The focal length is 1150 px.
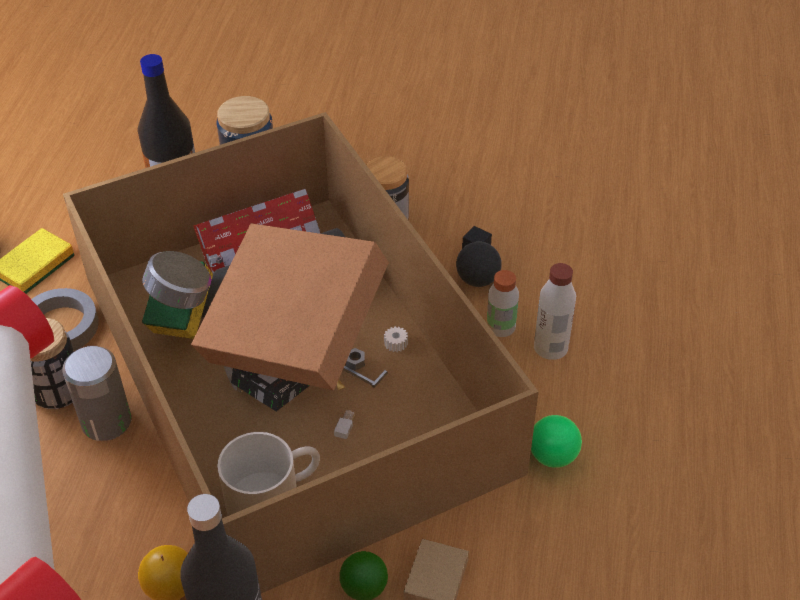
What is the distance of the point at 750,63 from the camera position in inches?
82.03

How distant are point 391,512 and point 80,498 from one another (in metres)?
0.400

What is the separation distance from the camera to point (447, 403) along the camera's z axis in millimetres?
1547

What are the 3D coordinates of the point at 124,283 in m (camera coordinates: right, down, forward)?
(-0.409, -0.024, 1.704)

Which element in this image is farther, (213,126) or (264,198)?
(213,126)

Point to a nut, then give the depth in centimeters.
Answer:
[357,363], 157.5 centimeters

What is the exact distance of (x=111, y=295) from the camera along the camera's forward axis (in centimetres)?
145.7

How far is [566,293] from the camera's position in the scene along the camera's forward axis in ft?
4.983

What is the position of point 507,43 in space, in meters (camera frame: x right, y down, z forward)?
(0.199, -0.475, 2.130)

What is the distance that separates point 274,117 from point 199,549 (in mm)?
1028

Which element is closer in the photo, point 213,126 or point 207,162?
point 207,162

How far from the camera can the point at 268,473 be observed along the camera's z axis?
1466mm

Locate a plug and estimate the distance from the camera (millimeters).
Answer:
(344, 425), 1509 millimeters

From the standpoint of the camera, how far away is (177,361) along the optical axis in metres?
1.600

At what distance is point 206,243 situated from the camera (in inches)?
65.47

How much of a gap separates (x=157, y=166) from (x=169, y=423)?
0.457 m

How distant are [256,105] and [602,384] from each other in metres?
0.679

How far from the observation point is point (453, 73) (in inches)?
81.35

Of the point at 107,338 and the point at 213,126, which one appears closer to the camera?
the point at 107,338
